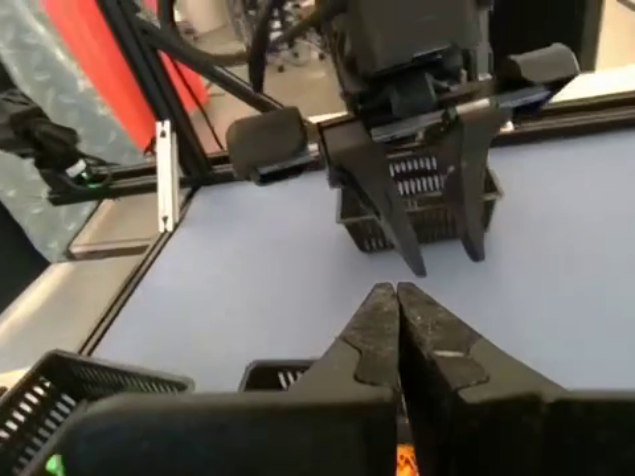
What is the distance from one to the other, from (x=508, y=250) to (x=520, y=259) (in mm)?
16

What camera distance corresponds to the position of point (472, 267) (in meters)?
0.39

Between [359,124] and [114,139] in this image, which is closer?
[359,124]

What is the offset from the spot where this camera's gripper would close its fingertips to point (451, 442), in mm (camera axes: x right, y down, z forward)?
(1, 13, -45)

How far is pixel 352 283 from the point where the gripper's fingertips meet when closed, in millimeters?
305

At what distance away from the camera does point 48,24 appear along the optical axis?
7.273 ft

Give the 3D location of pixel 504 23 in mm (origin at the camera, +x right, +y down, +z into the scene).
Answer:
(961, -1103, 2112)

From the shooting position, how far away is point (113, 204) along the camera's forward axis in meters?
2.56

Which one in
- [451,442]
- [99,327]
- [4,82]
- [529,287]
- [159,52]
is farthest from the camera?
[4,82]

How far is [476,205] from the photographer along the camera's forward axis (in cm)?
22.4

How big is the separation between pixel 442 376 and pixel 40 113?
0.76 metres

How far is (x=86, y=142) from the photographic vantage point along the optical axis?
2410 mm

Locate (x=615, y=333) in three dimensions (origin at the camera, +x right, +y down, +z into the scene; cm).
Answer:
(21.9, 7.1, 29.7)

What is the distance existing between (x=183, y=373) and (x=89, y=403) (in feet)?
0.27

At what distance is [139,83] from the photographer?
1.875 ft

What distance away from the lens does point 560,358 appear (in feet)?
0.97

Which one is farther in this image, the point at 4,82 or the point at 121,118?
the point at 121,118

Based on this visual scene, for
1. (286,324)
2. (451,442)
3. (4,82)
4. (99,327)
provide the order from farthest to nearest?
(4,82) → (99,327) → (286,324) → (451,442)

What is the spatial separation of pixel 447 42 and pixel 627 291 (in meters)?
0.27

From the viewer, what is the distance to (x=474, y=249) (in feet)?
0.74

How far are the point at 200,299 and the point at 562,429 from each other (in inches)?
17.58

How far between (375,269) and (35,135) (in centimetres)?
55.6

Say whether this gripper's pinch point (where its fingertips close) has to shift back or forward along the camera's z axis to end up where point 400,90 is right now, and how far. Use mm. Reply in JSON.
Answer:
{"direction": "forward", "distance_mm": 102}

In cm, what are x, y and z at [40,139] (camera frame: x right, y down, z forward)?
(-40.9, -14.7, 66.5)

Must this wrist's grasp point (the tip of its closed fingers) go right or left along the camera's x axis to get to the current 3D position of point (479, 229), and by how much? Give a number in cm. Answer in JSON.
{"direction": "right", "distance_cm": 6.9}

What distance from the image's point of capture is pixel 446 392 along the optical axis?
0.06 metres
